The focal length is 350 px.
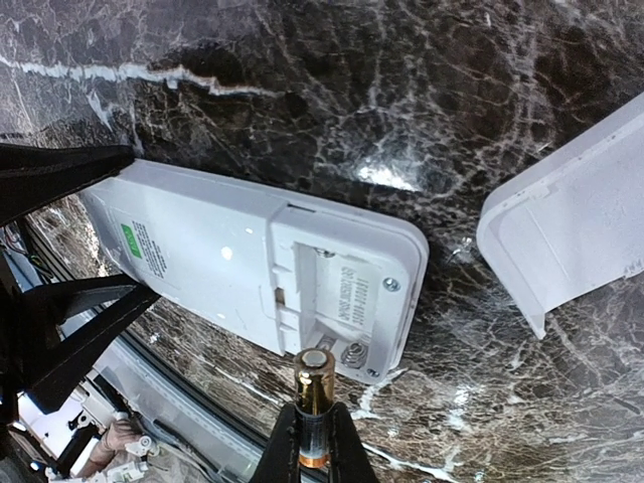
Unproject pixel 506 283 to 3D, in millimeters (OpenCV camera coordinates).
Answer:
(41, 9, 64)

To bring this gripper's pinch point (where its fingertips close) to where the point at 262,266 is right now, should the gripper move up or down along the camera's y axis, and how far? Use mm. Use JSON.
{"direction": "up", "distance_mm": 46}

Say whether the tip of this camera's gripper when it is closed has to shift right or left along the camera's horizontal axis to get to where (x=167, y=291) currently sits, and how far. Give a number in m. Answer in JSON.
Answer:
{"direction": "left", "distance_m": 0.056}

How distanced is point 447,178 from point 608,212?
0.037m

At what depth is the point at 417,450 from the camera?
146mm

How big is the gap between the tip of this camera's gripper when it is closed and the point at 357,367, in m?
0.020

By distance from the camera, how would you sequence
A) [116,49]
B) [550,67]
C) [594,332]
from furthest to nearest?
[116,49], [594,332], [550,67]

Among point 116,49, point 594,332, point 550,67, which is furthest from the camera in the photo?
point 116,49

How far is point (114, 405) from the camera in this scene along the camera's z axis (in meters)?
0.755

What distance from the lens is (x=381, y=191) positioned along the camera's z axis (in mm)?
79

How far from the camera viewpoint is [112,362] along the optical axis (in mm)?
412

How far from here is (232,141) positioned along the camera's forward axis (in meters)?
0.091

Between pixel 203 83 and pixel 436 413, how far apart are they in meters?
0.141

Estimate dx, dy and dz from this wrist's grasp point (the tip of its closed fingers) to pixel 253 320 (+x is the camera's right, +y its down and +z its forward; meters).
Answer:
(-0.019, -0.027, 0.012)

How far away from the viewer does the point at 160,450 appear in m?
0.741

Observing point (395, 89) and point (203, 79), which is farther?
point (203, 79)

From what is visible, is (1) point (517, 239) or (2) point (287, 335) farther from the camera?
(2) point (287, 335)

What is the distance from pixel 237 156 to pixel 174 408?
0.366m

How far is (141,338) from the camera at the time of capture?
0.253m

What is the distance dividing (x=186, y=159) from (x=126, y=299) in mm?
68

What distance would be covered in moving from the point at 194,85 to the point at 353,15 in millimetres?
50

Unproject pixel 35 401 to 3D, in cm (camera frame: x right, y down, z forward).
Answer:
(-10.6, 6.1, 9.3)

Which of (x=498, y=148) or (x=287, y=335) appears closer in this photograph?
(x=498, y=148)

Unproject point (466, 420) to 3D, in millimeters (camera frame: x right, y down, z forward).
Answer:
(60, 70, 114)

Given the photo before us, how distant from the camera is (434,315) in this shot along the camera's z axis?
9.3 cm

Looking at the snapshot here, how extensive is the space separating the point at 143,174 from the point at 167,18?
49mm

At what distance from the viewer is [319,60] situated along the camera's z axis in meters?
0.067
